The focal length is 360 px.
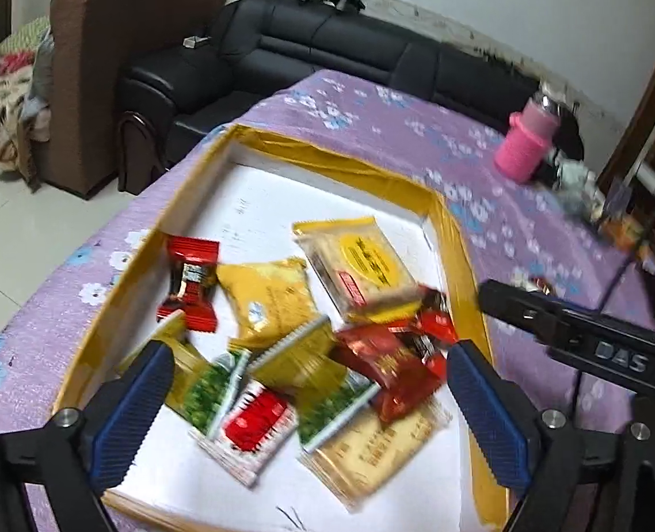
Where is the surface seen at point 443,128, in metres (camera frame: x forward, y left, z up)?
(0.637, -0.232, 0.267)

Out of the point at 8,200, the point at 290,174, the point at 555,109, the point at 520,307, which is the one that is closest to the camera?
the point at 520,307

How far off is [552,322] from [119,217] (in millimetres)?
292

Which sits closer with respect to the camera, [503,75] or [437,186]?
[437,186]

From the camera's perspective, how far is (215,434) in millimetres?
154

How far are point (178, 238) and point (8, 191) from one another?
5.251 feet

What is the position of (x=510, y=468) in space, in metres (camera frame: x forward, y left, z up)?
(0.067, -0.045, -0.049)

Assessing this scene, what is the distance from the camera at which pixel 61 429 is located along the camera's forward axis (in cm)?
6.0

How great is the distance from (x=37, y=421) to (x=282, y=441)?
135mm

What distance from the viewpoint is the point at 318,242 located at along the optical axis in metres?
0.271

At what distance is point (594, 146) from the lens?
5.002 ft

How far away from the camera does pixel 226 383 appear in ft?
0.557

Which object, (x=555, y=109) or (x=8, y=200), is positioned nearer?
(x=555, y=109)

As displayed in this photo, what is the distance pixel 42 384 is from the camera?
140 millimetres

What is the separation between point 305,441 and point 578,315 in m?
0.143

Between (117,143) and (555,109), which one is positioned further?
(117,143)

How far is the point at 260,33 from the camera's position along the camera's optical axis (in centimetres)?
130.4

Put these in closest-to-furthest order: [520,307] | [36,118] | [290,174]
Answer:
1. [520,307]
2. [290,174]
3. [36,118]

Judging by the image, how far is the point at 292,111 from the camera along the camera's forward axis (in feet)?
1.464

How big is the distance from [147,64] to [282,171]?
113.1 centimetres

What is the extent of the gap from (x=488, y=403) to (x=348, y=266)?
0.180 metres

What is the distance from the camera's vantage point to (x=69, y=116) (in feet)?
3.078

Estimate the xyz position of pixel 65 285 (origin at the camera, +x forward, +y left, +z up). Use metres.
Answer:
(0.189, 0.173, -0.016)
